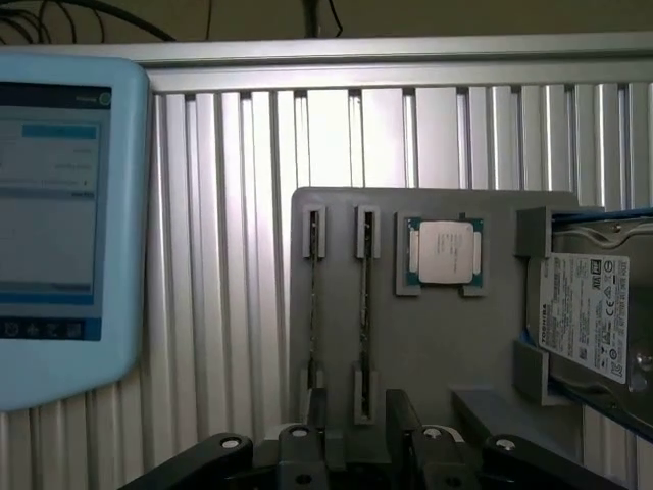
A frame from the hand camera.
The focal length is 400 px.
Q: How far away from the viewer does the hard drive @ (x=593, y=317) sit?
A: The hard drive @ (x=593, y=317) sits about 21.2 centimetres away.
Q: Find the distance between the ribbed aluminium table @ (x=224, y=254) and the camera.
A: Estimated at 29.5 centimetres.
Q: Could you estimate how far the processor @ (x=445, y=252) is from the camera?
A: Around 27.4 centimetres.
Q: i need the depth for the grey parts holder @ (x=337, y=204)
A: The depth is 28.6 centimetres.
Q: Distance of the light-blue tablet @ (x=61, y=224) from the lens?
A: 26.2 centimetres, roughly.
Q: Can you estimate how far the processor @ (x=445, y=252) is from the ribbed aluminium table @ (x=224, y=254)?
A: They're about 15.7 centimetres apart.
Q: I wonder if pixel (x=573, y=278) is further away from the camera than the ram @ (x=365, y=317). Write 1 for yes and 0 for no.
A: 0
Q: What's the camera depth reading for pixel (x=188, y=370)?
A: Maybe 29.5 centimetres.
